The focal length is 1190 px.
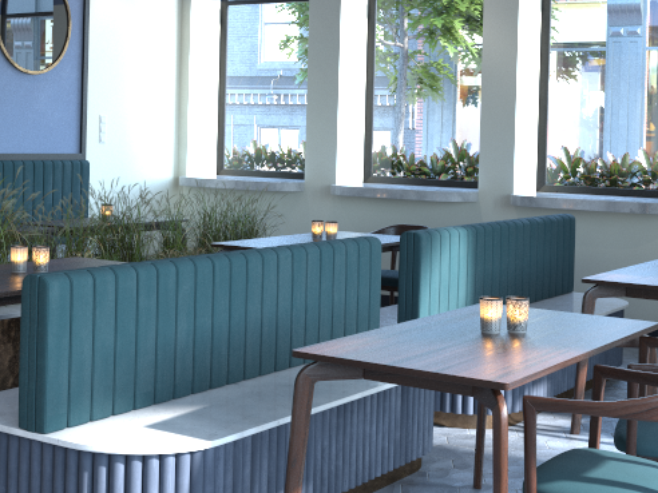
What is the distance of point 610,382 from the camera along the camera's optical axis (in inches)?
286

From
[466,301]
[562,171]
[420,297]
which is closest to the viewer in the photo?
[420,297]

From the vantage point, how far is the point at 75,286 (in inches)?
149

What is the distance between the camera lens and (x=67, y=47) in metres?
9.64

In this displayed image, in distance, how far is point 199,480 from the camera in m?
3.76

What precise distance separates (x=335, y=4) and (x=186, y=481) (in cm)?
695

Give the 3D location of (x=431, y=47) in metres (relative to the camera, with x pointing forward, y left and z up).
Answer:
(10.19, -0.88, 1.71)

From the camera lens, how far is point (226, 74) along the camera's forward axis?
1130 centimetres

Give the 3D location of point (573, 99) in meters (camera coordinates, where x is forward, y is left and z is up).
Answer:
(9.60, -1.93, 1.18)

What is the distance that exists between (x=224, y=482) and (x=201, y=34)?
25.3ft

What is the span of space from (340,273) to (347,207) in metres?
4.93

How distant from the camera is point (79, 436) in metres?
3.73

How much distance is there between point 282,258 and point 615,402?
184 cm

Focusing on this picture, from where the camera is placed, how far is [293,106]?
1093 cm

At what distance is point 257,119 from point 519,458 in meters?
6.26

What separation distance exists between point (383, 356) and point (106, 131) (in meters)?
6.95

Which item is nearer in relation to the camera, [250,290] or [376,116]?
[250,290]

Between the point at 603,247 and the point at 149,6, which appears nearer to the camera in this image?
the point at 603,247

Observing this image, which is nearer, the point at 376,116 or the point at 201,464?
the point at 201,464

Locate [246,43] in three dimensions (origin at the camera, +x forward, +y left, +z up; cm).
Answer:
(1116, 78, 193)

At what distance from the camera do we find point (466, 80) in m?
10.0

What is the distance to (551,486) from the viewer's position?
3429mm

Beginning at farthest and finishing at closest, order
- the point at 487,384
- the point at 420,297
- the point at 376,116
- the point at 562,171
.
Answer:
the point at 376,116
the point at 562,171
the point at 420,297
the point at 487,384
